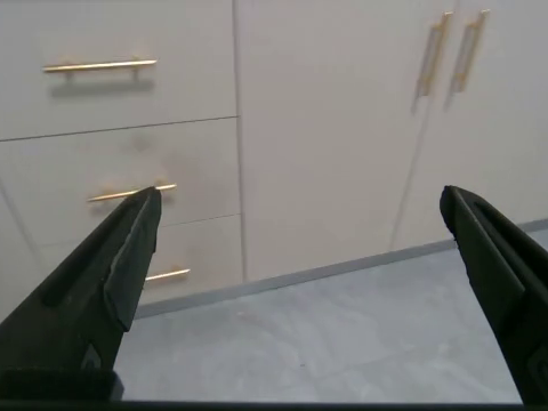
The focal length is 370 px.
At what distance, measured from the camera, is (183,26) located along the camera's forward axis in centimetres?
59.5

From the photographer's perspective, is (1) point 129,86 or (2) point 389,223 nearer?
(1) point 129,86

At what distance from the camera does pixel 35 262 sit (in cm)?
77.2

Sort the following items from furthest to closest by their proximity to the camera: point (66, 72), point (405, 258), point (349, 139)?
point (405, 258), point (349, 139), point (66, 72)

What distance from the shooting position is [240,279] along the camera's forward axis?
103.1cm

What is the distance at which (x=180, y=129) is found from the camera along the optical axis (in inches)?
27.63

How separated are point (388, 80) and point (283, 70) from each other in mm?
238

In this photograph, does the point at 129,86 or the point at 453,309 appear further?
the point at 453,309

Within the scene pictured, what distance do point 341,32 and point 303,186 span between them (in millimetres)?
353

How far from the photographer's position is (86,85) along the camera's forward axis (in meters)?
0.596

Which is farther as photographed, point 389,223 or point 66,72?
point 389,223

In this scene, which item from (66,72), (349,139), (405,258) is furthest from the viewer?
(405,258)

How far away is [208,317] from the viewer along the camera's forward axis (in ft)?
3.261

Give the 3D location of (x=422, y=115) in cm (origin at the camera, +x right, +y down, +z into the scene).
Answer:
(34.7, -20.9, 86.6)

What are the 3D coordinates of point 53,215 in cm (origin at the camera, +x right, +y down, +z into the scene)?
(-42.6, 1.9, 71.6)

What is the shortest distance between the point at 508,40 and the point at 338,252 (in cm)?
66.5

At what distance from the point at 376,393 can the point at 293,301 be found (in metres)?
0.306

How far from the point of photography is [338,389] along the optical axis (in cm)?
90.0

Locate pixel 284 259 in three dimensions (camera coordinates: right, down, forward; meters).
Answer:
(0.030, 0.152, 1.044)

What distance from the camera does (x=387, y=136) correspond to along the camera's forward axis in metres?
0.880

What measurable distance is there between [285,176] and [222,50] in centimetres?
32.2

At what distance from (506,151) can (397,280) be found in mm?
479

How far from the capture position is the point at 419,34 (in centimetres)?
73.2
